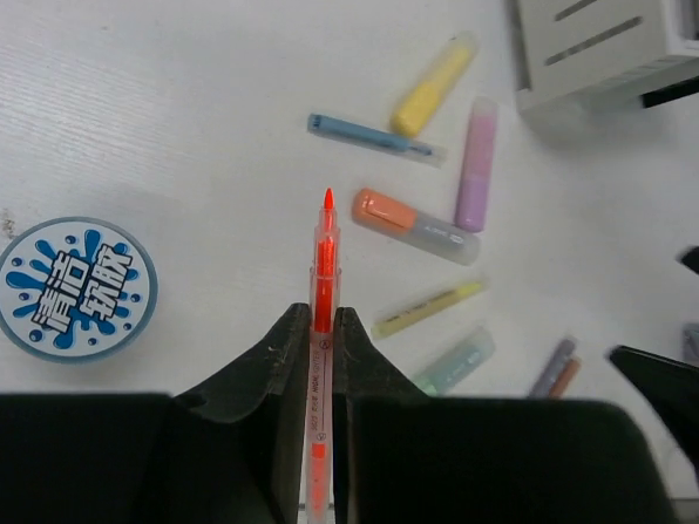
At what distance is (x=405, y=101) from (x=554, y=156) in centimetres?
18.4

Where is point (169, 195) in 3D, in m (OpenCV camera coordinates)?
(-0.109, -0.041, 0.275)

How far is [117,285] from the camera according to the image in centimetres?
19.8

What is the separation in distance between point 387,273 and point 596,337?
0.850 ft

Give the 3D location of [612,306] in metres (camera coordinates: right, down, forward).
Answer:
(0.275, 0.046, 0.482)

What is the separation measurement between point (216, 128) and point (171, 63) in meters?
0.046

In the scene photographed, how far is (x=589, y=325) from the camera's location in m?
0.462

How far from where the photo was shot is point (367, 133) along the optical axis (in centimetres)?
33.3

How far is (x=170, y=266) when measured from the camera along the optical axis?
274mm

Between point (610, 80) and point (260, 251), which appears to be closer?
point (260, 251)

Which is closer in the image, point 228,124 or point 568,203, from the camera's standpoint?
point 228,124

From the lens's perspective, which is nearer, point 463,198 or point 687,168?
point 463,198

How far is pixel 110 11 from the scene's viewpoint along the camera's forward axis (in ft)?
0.861

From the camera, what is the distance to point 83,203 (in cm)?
25.2

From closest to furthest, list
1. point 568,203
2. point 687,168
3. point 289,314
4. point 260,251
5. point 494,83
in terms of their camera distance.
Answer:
point 289,314 < point 260,251 < point 494,83 < point 568,203 < point 687,168

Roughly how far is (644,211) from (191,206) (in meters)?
0.489

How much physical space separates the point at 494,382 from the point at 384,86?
0.862 ft

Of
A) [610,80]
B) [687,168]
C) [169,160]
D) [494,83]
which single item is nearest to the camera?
[169,160]

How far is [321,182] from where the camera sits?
0.325m

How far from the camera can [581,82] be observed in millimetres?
370

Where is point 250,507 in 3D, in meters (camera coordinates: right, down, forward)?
(-0.015, 0.037, 0.068)

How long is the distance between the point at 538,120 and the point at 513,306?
0.591 feet

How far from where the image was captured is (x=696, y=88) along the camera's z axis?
479 mm
